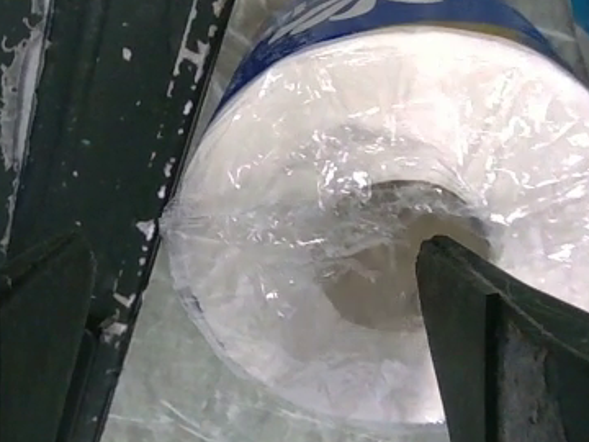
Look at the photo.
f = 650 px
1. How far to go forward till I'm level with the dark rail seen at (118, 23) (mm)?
~108 millimetres
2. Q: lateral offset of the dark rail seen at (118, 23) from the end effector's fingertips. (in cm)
5.6 centimetres left
